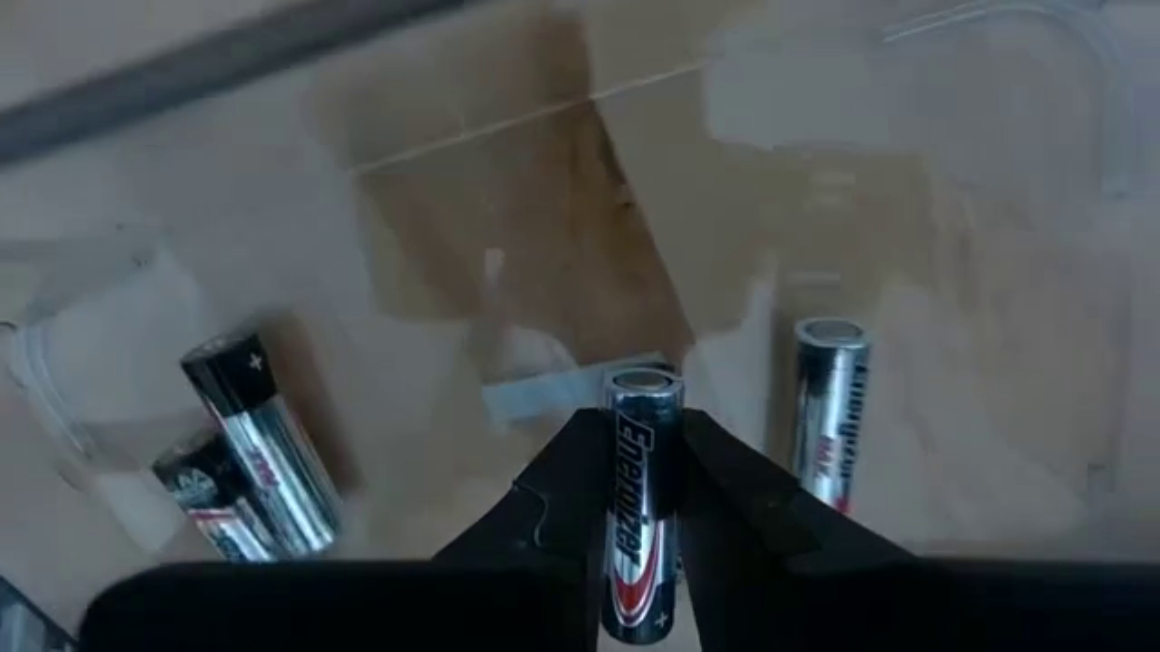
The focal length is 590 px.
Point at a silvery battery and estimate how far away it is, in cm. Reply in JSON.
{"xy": [227, 363], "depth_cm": 11.5}
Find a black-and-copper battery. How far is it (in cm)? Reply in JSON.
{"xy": [200, 471], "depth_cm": 12.2}
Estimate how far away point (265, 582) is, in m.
0.036
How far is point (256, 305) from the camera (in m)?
0.123
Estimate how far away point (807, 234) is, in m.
0.110
